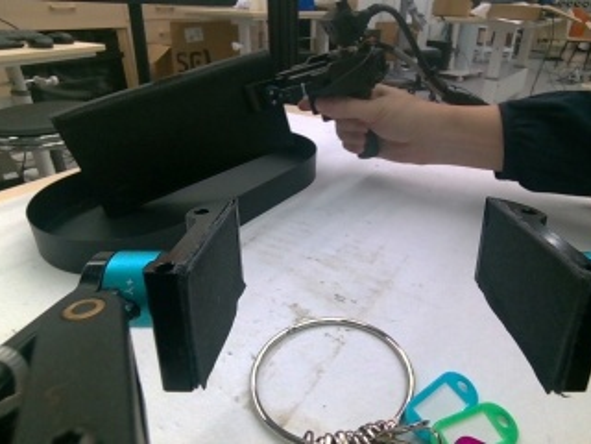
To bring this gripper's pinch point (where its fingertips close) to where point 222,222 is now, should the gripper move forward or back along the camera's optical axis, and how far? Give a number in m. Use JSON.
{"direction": "back", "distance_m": 0.017}

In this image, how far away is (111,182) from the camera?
36.4 cm

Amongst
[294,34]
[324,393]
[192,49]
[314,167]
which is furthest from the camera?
[192,49]

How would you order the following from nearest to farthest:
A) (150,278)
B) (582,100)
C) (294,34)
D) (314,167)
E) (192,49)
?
(150,278), (582,100), (314,167), (294,34), (192,49)

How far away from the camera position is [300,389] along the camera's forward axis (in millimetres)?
211

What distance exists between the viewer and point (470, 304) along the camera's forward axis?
0.27 metres

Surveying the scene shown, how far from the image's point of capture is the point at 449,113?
378 mm

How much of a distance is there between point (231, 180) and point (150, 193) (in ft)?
0.31

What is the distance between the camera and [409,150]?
1.328 feet

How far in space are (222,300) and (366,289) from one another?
20.3 cm

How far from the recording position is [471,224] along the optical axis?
0.36 m

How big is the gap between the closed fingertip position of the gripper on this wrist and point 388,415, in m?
0.13

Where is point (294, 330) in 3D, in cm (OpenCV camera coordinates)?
(0.0, 6.7, 24.8)

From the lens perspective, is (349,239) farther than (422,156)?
No

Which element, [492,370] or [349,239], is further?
[349,239]

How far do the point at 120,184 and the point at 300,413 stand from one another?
26.4 cm

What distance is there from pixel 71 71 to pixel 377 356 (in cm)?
279.2

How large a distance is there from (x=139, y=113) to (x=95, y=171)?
2.44 inches

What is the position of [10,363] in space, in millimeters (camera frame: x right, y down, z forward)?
(-44, 22, 65)

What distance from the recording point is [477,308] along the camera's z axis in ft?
0.86

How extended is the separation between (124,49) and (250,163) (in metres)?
2.54

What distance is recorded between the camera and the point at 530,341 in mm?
82

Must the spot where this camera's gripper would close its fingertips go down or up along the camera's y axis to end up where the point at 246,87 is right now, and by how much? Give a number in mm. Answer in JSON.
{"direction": "up", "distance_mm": 131}

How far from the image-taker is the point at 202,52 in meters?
2.54

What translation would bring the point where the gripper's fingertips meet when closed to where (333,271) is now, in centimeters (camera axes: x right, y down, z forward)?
(1.1, 2.9, 18.9)

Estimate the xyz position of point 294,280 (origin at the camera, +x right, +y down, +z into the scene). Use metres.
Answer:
(0.000, 0.042, 0.292)

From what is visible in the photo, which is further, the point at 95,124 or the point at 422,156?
the point at 422,156
